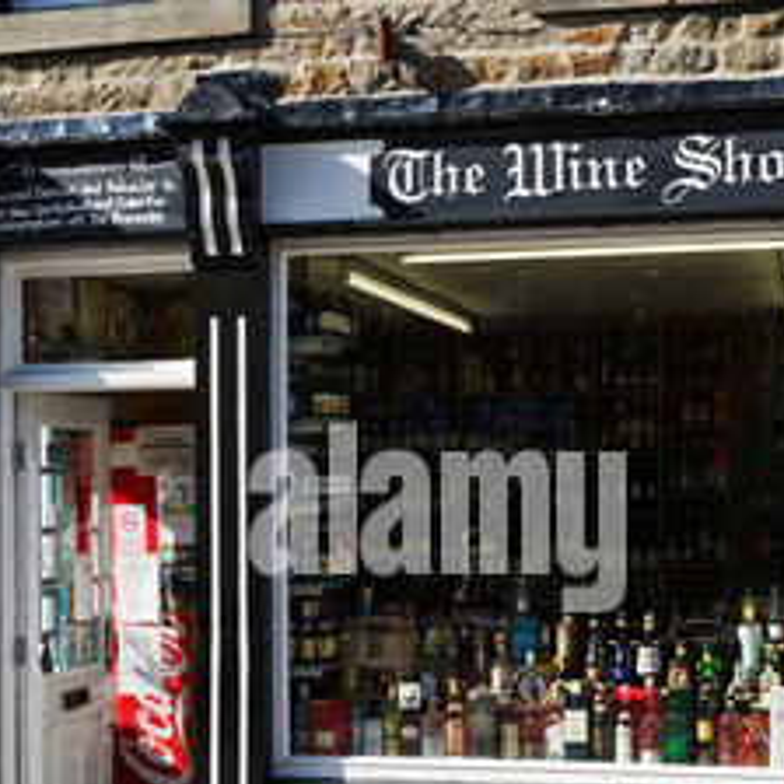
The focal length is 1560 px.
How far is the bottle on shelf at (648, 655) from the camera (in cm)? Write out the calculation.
Edges: (648, 611), (648, 689)
Real span ≈ 34.6 cm
Apparent span = 689 - 611 = 78 px
Distance = focal length × real span / apparent span = 1560 × 34.6 / 78 = 692.0 cm
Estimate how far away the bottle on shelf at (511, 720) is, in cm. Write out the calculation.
Edges: (508, 688), (509, 759)
Real span ≈ 31.1 cm
Apparent span = √((509 - 508)² + (759 - 688)²) = 71 px
Distance = focal length × real span / apparent span = 1560 × 31.1 / 71 = 683.3 cm
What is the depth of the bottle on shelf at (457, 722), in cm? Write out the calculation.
Edges: (455, 678), (455, 757)
Real span ≈ 34.5 cm
Apparent span = 757 - 678 = 79 px
Distance = focal length × real span / apparent span = 1560 × 34.5 / 79 = 681.3 cm
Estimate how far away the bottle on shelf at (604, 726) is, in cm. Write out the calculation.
Edges: (604, 682), (602, 761)
Real span ≈ 33.9 cm
Apparent span = √((604 - 602)² + (761 - 682)²) = 79 px
Distance = focal length × real span / apparent span = 1560 × 33.9 / 79 = 669.4 cm
